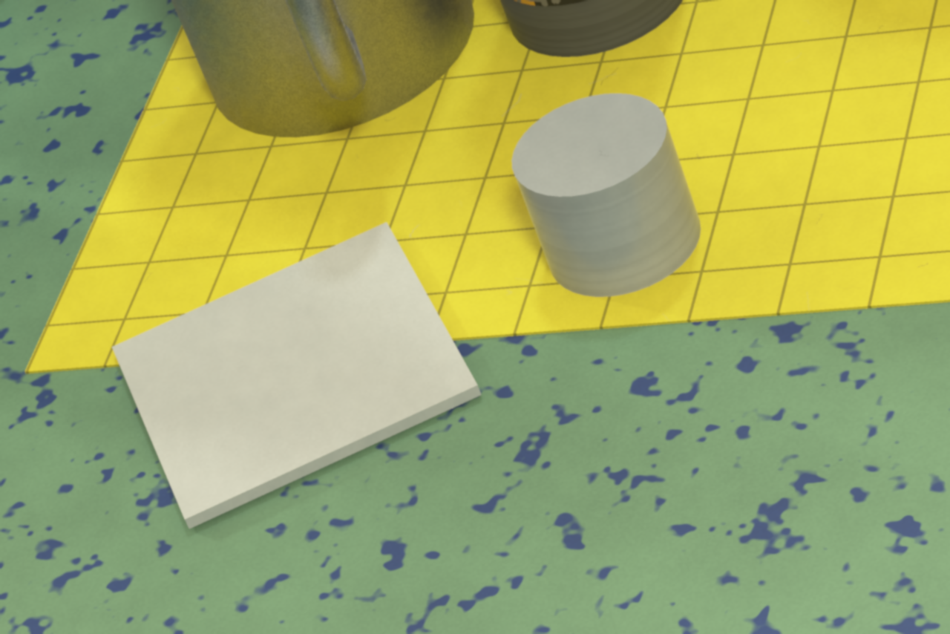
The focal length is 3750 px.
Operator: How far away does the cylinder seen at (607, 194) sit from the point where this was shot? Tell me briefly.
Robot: 778 millimetres.
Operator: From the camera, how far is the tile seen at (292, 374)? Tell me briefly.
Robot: Estimated at 803 millimetres.
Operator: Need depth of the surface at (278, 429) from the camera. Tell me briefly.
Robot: 791 millimetres or so.
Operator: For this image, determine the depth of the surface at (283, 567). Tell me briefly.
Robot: 762 millimetres.
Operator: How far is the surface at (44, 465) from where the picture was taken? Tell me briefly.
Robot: About 811 millimetres from the camera.
